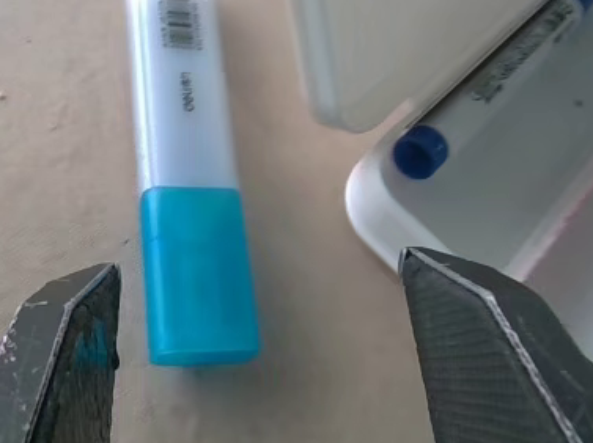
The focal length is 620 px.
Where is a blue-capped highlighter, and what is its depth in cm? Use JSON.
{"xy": [198, 280], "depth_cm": 12.4}
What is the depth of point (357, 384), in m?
0.130
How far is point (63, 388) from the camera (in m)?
0.068
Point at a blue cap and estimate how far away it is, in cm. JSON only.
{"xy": [422, 146], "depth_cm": 14.8}
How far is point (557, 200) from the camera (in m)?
0.161
